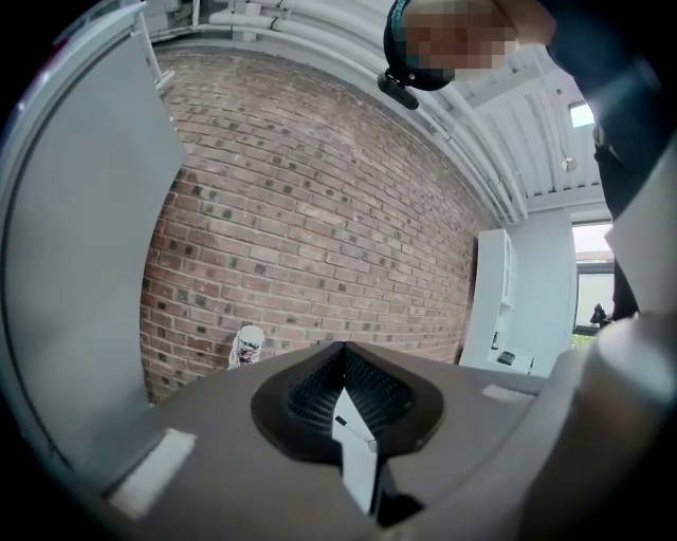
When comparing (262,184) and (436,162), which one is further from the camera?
(436,162)

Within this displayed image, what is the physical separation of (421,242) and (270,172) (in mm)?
906

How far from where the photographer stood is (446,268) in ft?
3.467

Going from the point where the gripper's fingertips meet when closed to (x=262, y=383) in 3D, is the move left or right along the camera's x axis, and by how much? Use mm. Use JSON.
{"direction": "left", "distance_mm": 42}

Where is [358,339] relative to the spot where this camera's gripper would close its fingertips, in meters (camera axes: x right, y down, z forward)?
(0.084, 0.304, 0.637)

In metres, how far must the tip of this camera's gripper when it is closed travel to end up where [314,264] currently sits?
0.565

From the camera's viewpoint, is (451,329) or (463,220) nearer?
(451,329)

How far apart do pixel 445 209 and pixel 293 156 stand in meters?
1.124

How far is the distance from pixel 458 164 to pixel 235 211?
6.267 ft

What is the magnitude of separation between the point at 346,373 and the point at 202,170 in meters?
0.804

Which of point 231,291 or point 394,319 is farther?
point 394,319

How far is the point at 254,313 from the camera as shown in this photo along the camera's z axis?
562 millimetres

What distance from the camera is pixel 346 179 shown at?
2.354ft

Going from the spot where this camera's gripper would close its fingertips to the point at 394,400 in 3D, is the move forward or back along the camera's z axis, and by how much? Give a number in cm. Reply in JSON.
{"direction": "back", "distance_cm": 5.0}

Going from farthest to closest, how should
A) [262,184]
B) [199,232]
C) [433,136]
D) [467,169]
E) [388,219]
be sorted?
[467,169] → [433,136] → [388,219] → [262,184] → [199,232]

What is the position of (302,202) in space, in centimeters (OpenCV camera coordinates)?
(-15.6, -27.4, 63.4)

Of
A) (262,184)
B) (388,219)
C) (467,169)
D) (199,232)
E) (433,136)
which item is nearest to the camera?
(199,232)

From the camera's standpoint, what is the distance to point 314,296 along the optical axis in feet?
2.167

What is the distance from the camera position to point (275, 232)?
59.4 centimetres

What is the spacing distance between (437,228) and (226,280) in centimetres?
125.0

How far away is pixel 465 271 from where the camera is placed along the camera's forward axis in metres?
1.198

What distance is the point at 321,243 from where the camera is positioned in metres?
0.670

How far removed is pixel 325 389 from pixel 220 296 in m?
0.612

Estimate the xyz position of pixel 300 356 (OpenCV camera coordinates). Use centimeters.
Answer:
(-2.3, 5.4, 8.9)

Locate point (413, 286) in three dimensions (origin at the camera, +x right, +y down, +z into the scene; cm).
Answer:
(43.8, 11.6, 89.8)

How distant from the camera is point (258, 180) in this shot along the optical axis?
0.559m

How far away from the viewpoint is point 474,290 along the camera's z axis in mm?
1288
